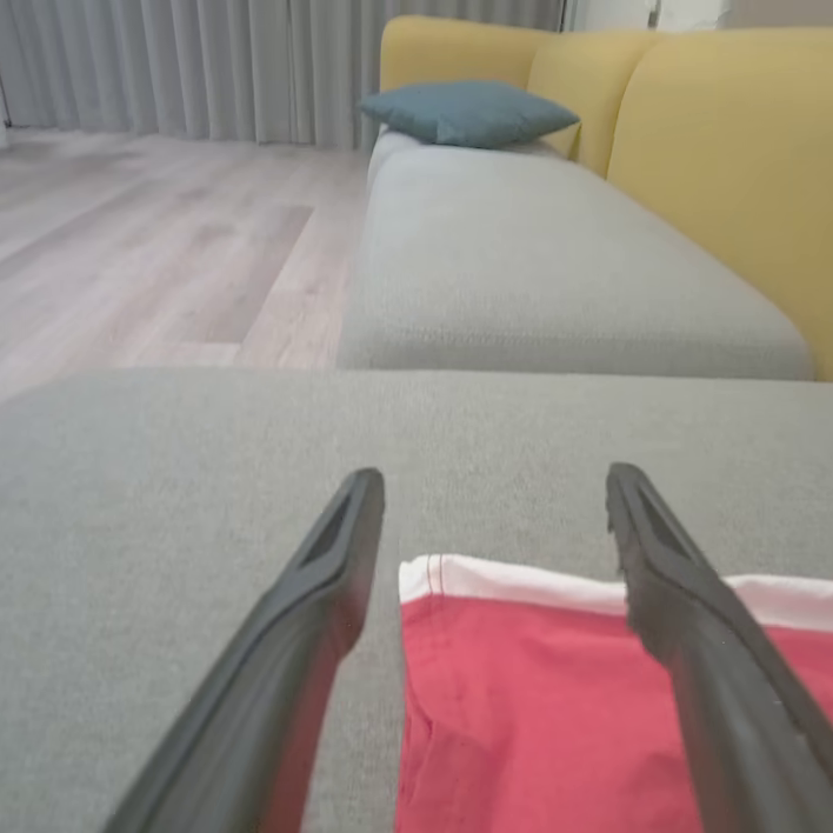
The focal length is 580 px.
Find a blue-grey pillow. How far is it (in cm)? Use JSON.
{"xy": [473, 113], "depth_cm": 152.0}
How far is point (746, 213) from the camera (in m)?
0.89
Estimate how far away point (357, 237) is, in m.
1.96
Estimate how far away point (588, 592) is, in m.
0.23
